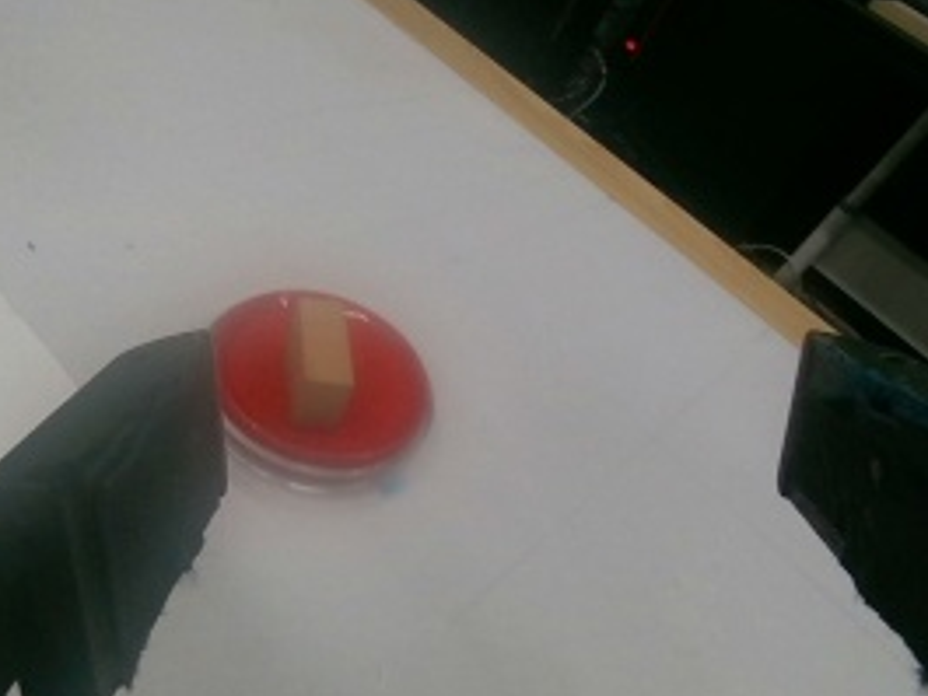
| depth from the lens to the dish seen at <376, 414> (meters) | 0.251 |
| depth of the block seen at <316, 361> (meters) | 0.225 |
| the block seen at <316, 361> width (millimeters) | 18 |
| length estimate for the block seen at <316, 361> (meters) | 0.041 |
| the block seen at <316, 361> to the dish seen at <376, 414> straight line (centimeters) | 3.5 |
